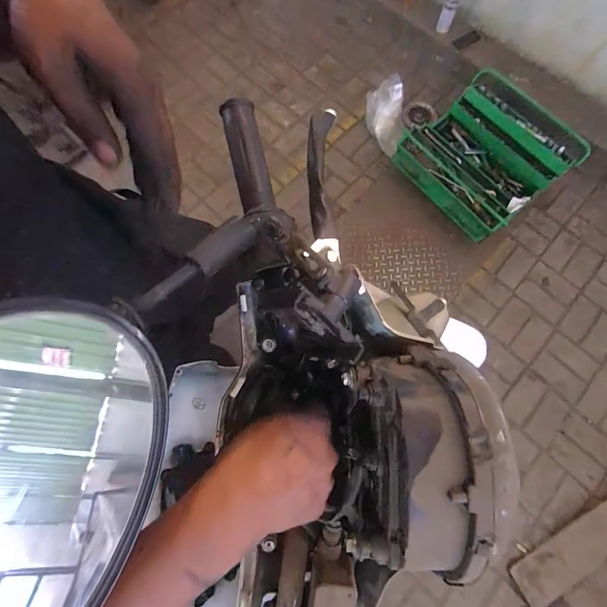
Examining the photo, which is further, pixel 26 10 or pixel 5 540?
pixel 5 540

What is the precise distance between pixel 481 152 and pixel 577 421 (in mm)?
1223

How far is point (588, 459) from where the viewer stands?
128.2 cm

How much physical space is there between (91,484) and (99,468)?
28mm

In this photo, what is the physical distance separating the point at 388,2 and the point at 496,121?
0.930 metres

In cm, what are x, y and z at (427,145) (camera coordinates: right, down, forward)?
(53.3, -67.8, 136.6)

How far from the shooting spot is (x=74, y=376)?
632 mm

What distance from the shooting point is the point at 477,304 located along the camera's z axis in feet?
4.585

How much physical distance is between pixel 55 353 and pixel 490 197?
152.3cm

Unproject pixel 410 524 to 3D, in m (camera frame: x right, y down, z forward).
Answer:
(0.080, 0.161, 0.252)

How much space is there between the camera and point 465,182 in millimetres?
1347

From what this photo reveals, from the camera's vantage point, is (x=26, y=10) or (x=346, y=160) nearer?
(x=26, y=10)

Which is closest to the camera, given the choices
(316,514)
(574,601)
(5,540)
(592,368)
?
(316,514)

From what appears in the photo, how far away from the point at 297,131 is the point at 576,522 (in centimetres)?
202.8

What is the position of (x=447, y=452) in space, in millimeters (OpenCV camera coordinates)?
(108, 110, 251)

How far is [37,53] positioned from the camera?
0.200 m

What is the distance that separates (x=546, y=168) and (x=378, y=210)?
74.1cm

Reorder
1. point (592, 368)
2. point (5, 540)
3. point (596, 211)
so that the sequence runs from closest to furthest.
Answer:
point (5, 540) → point (592, 368) → point (596, 211)

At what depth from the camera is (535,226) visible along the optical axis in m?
1.541

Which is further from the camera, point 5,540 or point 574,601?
point 574,601

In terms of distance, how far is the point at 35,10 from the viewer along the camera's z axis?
0.623ft

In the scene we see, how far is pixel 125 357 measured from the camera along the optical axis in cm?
70.5

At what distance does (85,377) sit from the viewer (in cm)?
64.7
